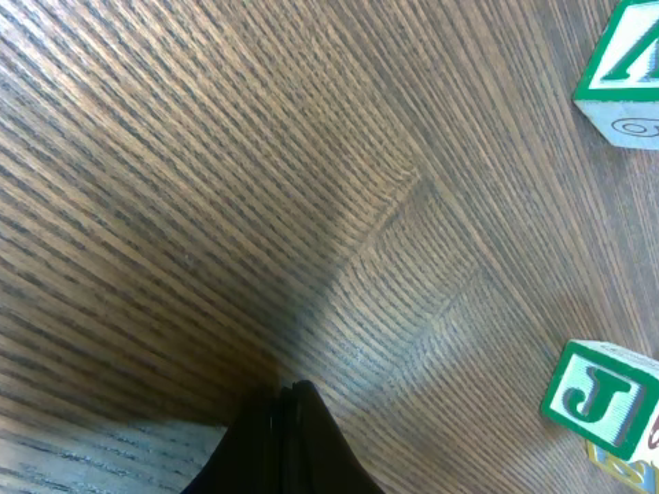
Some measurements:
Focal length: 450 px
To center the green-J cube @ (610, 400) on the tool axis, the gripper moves 108 mm to the right and 37 mm down.
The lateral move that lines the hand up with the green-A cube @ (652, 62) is 91 mm to the right.
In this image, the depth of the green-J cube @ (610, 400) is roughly 145 mm.
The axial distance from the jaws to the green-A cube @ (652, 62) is 46 mm.
